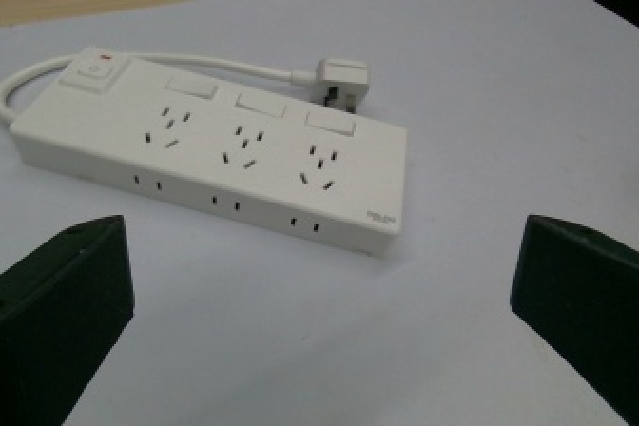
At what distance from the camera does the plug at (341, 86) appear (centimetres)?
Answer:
Somewhere near 27.6 cm.
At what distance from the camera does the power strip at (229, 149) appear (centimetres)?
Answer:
Somewhere near 22.9 cm.
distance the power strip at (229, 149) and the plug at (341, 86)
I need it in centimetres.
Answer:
approx 9.7 cm
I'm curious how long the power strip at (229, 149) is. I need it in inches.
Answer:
It's about 8.3 in long.
